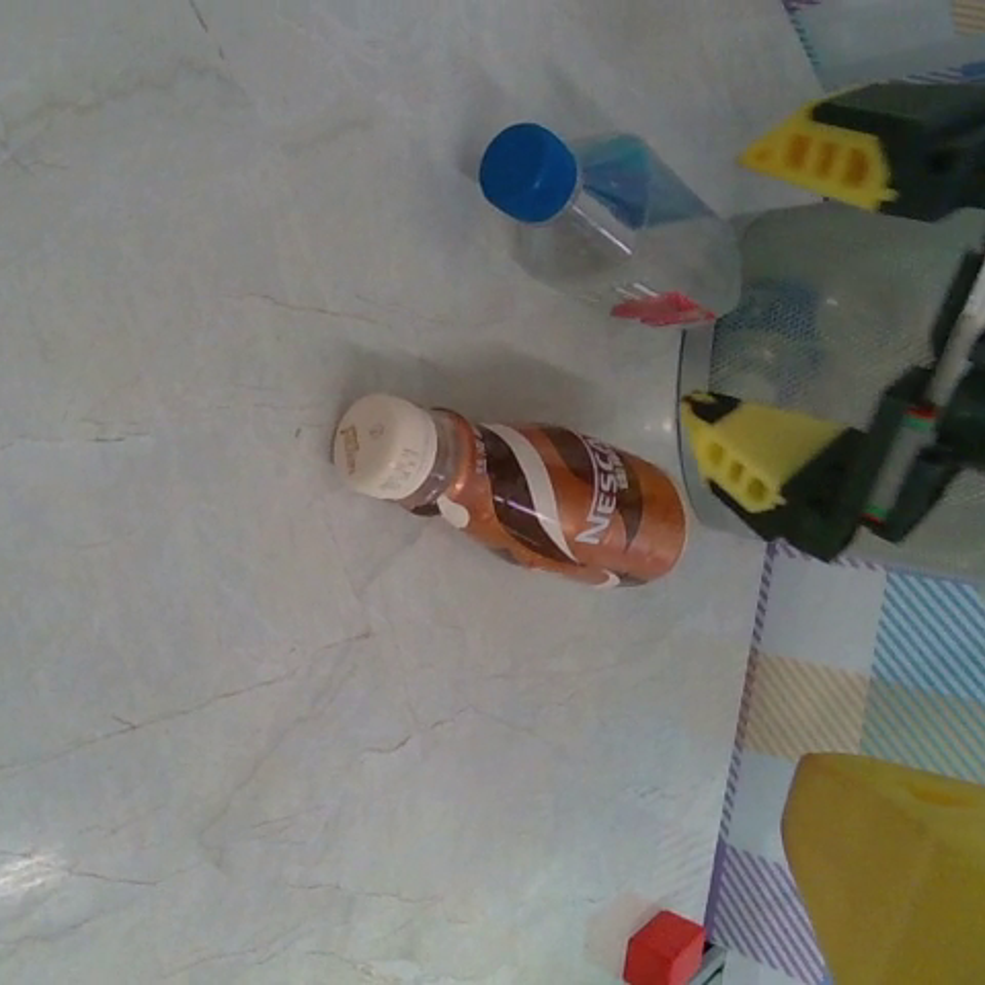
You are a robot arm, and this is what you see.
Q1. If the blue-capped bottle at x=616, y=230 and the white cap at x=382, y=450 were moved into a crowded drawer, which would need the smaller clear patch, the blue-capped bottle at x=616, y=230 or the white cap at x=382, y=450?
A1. the white cap

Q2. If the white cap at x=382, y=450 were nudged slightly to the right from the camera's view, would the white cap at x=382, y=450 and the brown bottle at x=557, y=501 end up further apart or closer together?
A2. closer together

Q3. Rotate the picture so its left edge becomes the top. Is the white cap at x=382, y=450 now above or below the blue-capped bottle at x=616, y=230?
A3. above

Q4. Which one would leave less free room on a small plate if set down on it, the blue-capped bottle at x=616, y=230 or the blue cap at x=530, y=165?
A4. the blue-capped bottle

